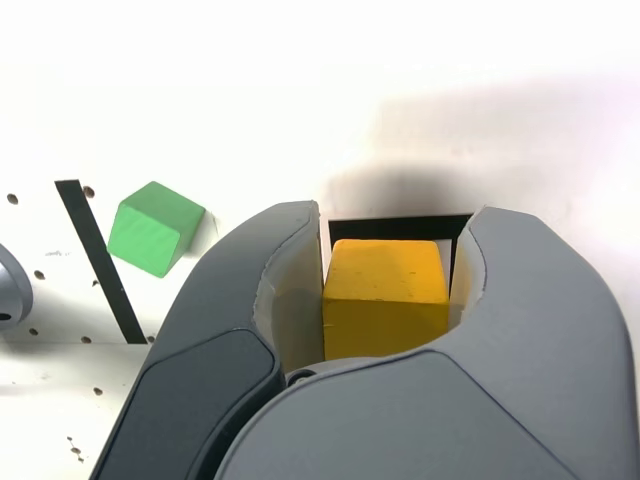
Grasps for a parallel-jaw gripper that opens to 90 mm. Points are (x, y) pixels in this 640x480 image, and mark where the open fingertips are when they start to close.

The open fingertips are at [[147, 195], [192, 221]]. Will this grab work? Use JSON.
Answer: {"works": false, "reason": "too_narrow"}

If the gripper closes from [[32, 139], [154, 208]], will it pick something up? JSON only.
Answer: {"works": false, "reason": "finger_hits_object"}

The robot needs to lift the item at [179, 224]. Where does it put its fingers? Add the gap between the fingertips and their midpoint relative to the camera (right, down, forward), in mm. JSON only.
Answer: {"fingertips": [[114, 173], [214, 264]], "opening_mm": 88, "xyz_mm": [-102, -13, 264]}

